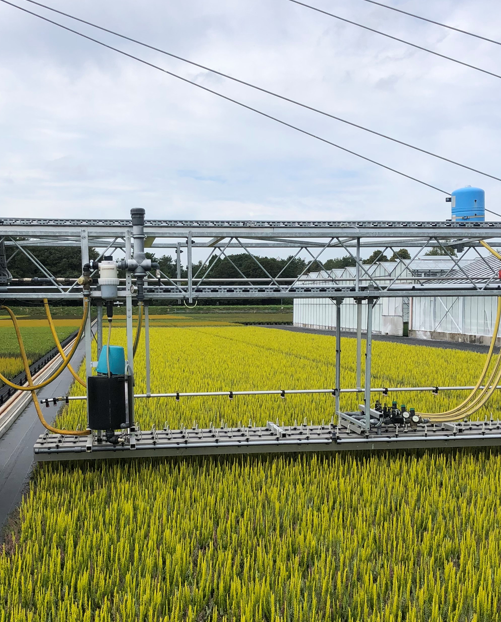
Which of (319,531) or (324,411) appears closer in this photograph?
(319,531)

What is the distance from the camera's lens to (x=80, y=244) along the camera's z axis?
708 cm

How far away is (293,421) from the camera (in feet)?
30.2

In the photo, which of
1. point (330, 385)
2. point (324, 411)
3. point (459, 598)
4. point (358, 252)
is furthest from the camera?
point (330, 385)

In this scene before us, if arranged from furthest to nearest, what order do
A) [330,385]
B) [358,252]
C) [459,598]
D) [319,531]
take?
1. [330,385]
2. [358,252]
3. [319,531]
4. [459,598]

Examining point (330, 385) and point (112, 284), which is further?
point (330, 385)

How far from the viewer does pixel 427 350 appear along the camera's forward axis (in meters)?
21.7

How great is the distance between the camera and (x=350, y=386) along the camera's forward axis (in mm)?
13671

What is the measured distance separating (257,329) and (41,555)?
3448 cm

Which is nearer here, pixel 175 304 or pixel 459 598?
pixel 459 598

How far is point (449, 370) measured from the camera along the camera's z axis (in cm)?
1543

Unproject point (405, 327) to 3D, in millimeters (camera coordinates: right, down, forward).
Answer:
(8776, 958, 34489)

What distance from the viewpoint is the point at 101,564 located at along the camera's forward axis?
4.36 meters

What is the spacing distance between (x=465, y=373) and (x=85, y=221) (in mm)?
10892

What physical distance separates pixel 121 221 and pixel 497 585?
207 inches

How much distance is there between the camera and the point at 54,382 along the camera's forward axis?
16221 millimetres

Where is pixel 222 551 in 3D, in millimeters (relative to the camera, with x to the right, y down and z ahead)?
(-214, 1839, 4567)

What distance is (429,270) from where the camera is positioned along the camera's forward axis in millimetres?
9695

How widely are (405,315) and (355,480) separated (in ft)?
96.2

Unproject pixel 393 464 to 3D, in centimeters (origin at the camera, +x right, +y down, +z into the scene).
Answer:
(169, 182, 713)

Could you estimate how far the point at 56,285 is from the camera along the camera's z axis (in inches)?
265

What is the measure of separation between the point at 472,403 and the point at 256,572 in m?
5.53

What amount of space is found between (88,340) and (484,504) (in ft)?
15.6
